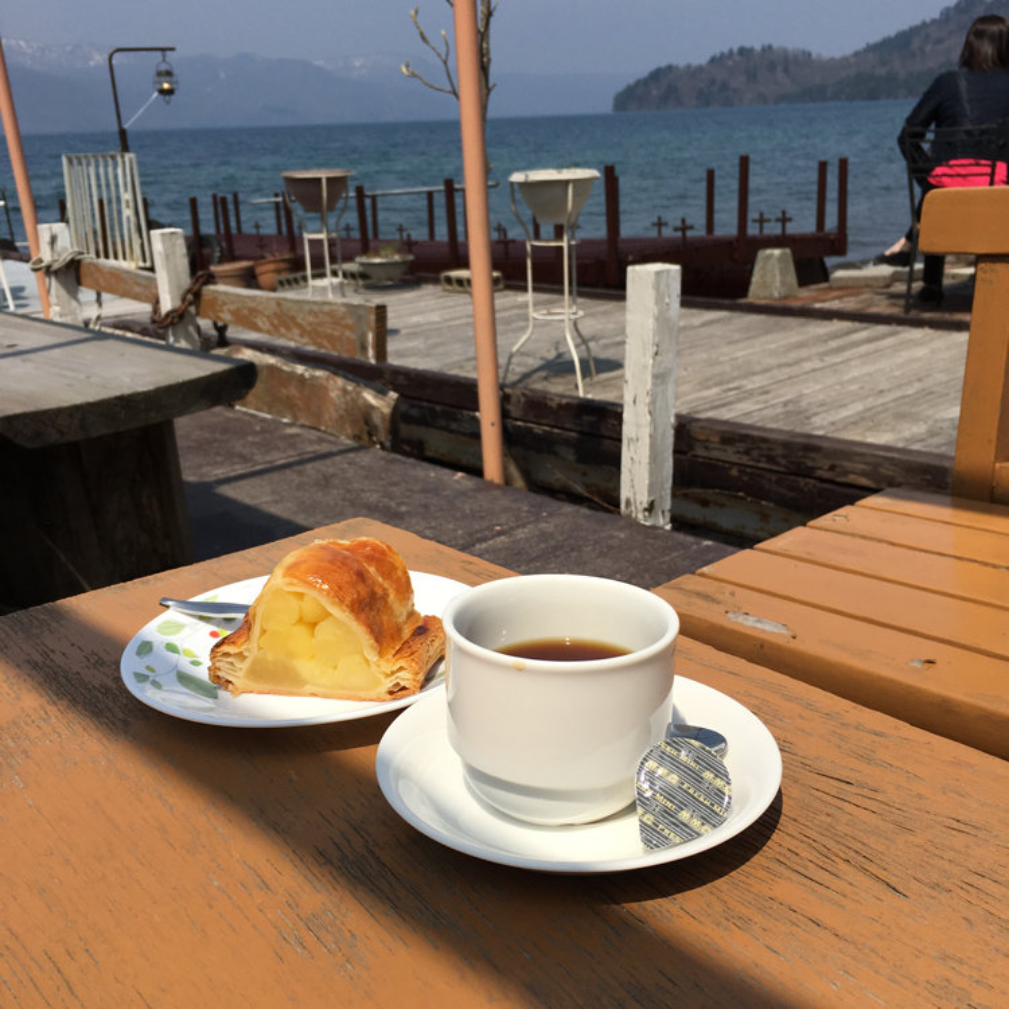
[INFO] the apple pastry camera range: 63.9 cm
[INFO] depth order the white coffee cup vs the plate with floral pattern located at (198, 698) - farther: the plate with floral pattern
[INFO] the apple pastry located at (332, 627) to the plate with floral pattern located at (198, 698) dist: 6.5 cm
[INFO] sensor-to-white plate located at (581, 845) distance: 53.7 cm
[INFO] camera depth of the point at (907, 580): 88.9 cm
